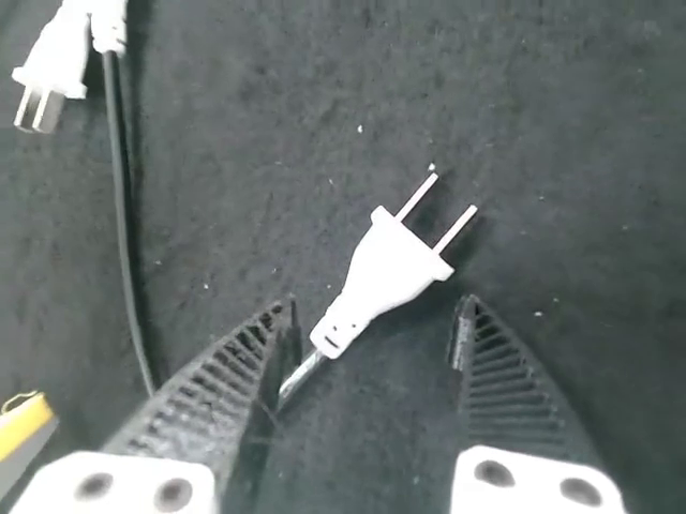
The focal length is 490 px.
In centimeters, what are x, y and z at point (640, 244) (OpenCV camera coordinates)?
(7.0, -0.1, 11.3)

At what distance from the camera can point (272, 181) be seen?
0.14 metres

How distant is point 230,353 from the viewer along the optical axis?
0.10 meters

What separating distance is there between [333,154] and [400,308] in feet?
0.15

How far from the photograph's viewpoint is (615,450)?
0.12 meters

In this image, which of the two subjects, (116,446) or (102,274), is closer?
(116,446)

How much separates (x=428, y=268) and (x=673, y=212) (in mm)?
57

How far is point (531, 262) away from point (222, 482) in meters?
0.09

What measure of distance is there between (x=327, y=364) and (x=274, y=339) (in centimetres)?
3.3

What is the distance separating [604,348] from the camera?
11.6 centimetres

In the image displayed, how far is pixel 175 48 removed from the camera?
0.504 feet

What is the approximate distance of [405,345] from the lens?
130mm

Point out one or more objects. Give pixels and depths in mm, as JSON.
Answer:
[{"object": "loose two-prong plug", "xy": [390, 267], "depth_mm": 119}]

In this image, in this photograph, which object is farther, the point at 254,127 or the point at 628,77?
the point at 254,127

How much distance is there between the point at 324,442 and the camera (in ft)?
0.45

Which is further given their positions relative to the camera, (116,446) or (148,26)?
(148,26)

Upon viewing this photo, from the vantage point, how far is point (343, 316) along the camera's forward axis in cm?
12.6

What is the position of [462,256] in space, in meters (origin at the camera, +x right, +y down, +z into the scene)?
(0.032, 0.002, 0.126)
